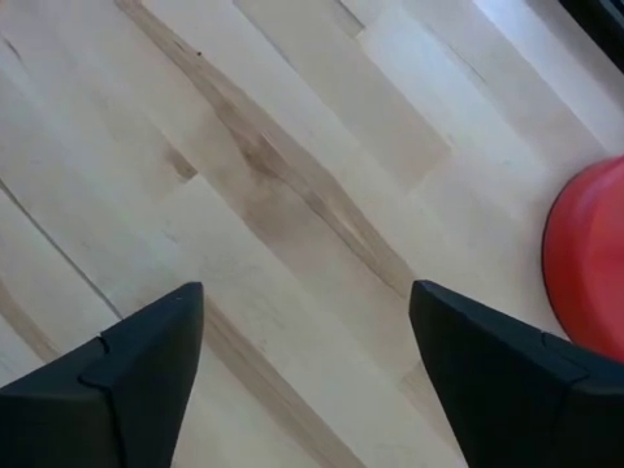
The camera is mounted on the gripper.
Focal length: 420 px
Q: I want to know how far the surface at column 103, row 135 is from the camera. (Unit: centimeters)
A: ~23.4 centimeters.
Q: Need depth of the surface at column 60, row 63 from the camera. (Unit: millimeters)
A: ~233 millimeters.
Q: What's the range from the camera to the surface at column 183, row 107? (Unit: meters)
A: ~0.246 meters.
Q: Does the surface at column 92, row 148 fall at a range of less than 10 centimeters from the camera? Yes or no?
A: No.
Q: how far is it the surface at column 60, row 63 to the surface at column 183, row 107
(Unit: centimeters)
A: ~7.5 centimeters.
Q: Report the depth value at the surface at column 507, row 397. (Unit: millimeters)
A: ~75 millimeters.
